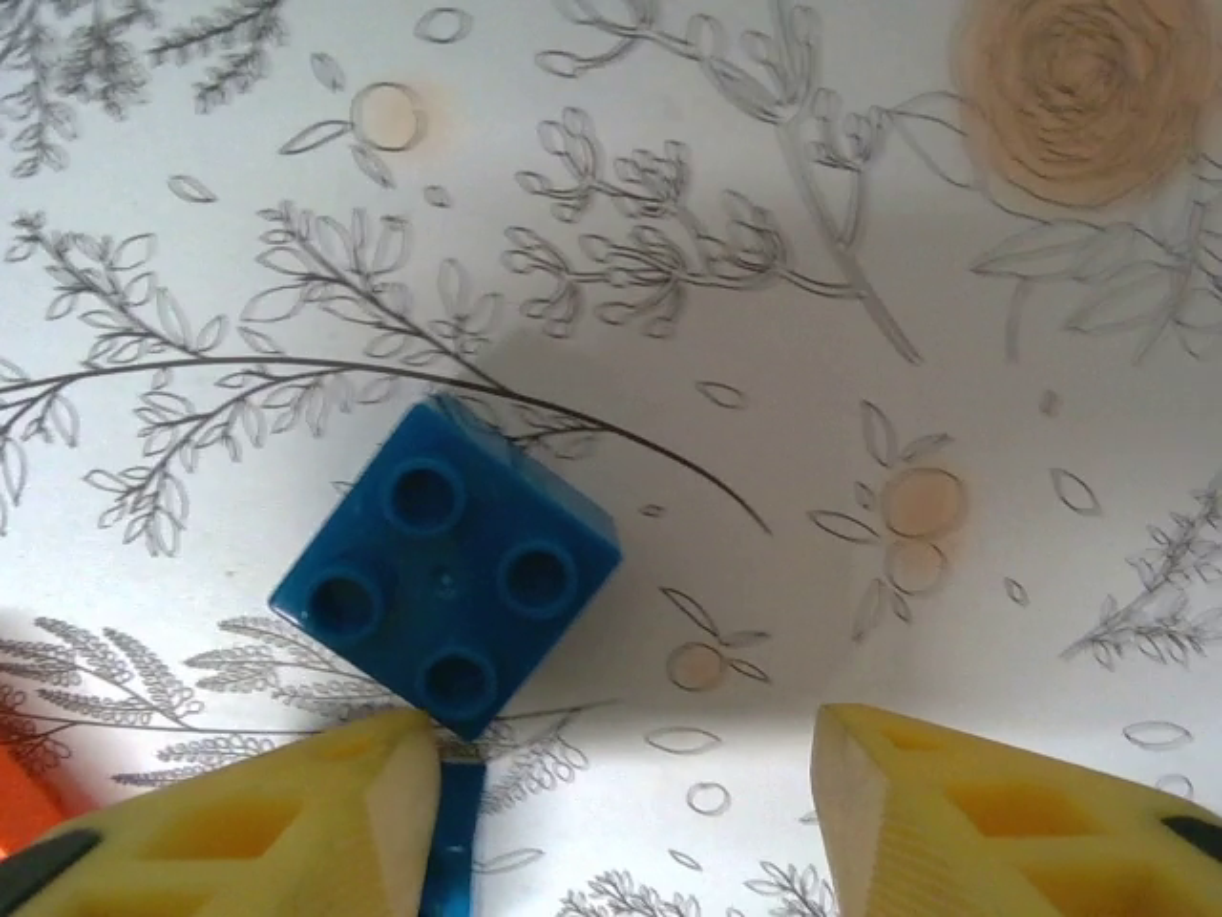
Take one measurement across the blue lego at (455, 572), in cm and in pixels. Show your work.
True size ~ 2.9 cm
Opposite edges: (350, 492), (551, 644)
Size in the image = sqrt((551 - 350)**2 + (644 - 492)**2) = 252 px
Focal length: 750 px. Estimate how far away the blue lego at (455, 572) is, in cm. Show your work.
Distance = focal length * true size / size in the image = 750 * 2.9 / 252 = 8.6 cm
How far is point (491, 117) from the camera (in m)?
0.10
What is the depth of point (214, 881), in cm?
5.8
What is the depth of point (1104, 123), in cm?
10.5
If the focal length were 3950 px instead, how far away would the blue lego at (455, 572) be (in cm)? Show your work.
Distance = focal length * true size / size in the image = 3950 * 2.9 / 252 = 45.5 cm
